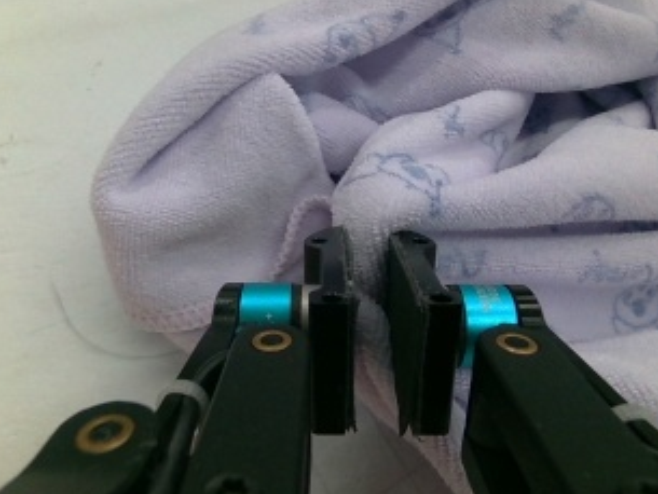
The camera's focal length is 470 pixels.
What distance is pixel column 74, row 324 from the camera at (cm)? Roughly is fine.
13
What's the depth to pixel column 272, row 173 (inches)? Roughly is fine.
4
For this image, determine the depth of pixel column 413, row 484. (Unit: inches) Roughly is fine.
5
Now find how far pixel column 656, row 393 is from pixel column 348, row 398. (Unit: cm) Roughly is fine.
7
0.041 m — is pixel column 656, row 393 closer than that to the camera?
no
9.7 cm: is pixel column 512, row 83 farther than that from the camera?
yes
